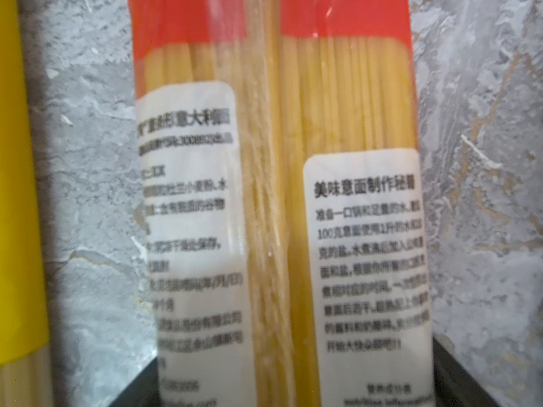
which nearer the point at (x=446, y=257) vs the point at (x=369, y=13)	point at (x=369, y=13)
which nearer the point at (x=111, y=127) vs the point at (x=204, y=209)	point at (x=204, y=209)
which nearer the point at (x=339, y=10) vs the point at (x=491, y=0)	point at (x=339, y=10)
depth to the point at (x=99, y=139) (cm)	10.7
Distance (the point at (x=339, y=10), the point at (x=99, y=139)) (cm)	9.2
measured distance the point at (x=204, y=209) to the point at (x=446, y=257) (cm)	8.3
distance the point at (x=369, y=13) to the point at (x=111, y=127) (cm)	9.4
